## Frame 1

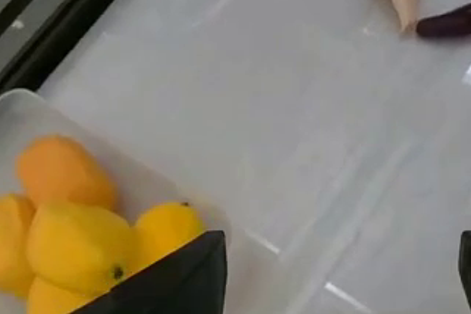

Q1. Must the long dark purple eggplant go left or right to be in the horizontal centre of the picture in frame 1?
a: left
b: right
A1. a

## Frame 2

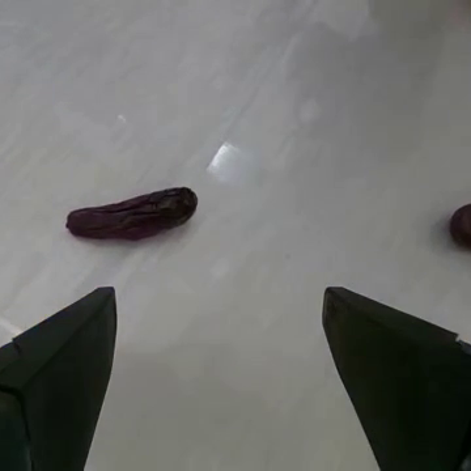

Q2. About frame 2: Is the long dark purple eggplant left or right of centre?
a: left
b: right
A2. a

